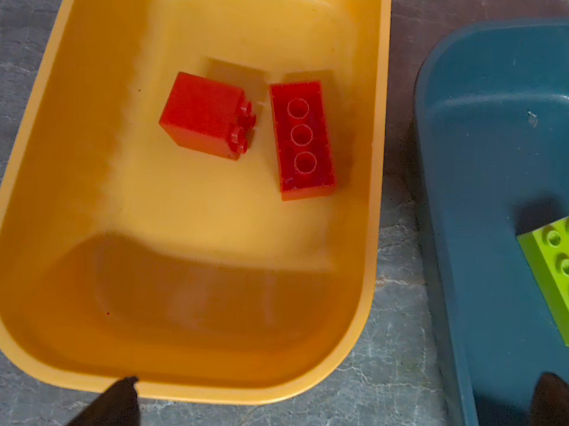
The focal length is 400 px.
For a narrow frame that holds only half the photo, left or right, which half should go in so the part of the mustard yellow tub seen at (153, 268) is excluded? Right
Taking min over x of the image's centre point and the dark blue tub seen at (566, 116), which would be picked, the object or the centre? The centre
